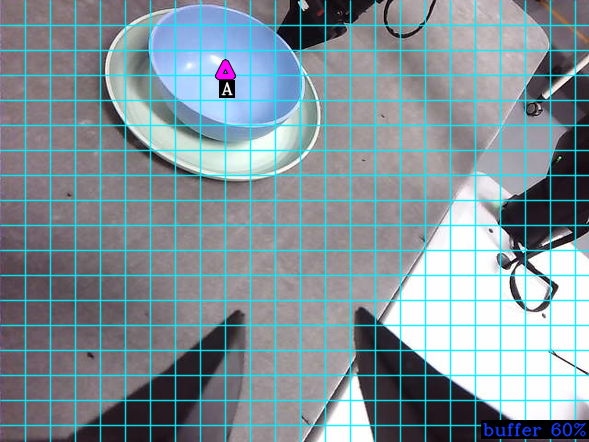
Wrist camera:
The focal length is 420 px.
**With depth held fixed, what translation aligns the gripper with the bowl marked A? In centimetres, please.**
8 left, 7 up

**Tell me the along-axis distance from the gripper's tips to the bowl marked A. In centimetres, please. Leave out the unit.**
35

